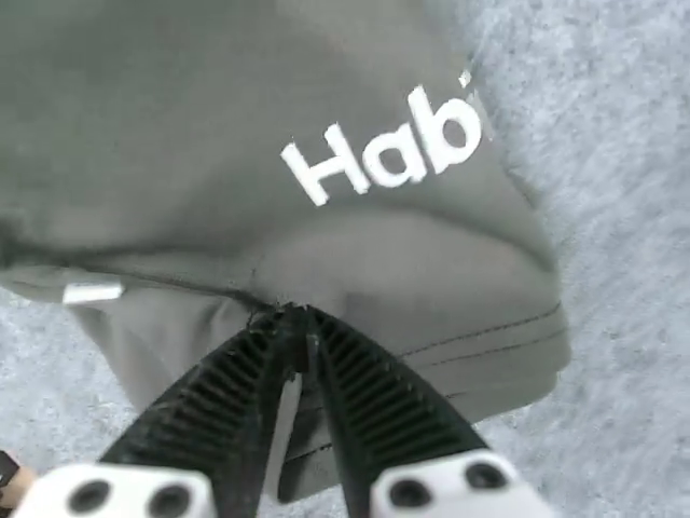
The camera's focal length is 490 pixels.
Determine the distance from the surface at (193, 314) to the surface at (408, 155). I need it in cm. Tell me briefly.
Approximately 8.2 cm.
Between the surface at (347, 92) and the surface at (417, 362), which is further from where the shot was taken? Answer in a sentence.
I think the surface at (417, 362).
Work out how far the surface at (488, 424) is from the camera's viewpoint. I need it in cm. Tell me briefly.
About 20.0 cm.
What's the depth to the surface at (426, 281)? I need it in cm. Answer in a sentence.
The camera is 14.8 cm from the surface at (426, 281).
